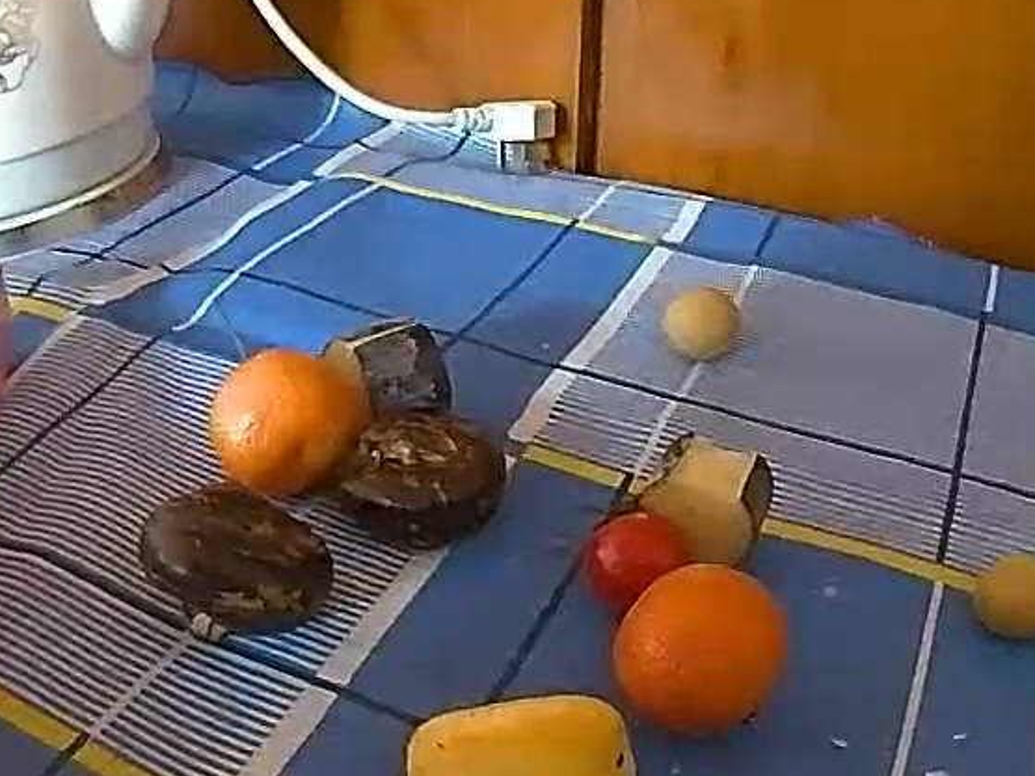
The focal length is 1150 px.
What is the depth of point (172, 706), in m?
0.254
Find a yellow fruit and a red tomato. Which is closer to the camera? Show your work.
Yellow fruit: at (529, 771), depth ≈ 22.4 cm
Red tomato: at (633, 544), depth ≈ 28.9 cm
Comparison: 22.4 < 28.9
Closer to the camera: yellow fruit
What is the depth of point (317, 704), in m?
0.261
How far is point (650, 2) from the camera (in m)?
0.490
